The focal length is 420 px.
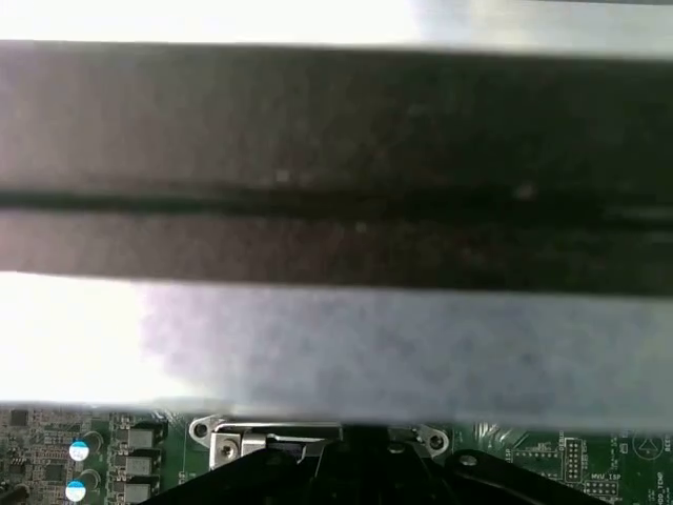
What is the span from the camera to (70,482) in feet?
0.516

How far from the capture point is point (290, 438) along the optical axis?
6.39 inches

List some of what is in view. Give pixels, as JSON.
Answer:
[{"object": "case wall", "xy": [337, 158]}]

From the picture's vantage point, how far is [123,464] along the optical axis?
0.164 metres

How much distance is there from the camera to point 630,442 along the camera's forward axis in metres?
0.164

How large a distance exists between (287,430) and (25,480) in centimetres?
10.8

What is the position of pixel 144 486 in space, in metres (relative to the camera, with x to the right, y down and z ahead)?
(-0.073, 0.088, 0.159)

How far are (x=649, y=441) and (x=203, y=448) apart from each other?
0.177 m

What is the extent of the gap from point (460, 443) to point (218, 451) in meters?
0.096

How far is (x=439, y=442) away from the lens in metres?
0.165

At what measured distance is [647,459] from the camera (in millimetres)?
164

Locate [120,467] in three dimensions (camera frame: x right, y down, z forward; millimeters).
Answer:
(-86, 84, 165)

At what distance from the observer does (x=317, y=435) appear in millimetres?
164

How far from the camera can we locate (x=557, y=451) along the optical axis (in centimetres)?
16.4
